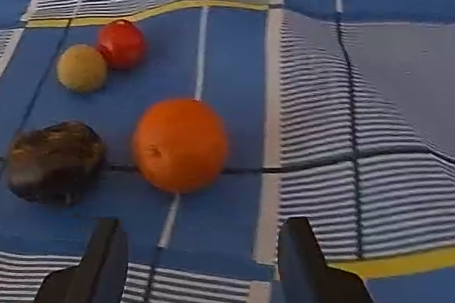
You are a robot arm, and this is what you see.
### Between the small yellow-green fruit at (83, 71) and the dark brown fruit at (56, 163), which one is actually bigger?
the dark brown fruit

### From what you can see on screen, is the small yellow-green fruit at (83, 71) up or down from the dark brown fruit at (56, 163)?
up

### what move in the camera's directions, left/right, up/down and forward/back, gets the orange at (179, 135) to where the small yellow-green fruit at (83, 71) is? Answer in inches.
left: 2.1 inches / up: 1.1 inches / forward: 2.4 inches

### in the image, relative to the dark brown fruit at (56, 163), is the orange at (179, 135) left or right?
right

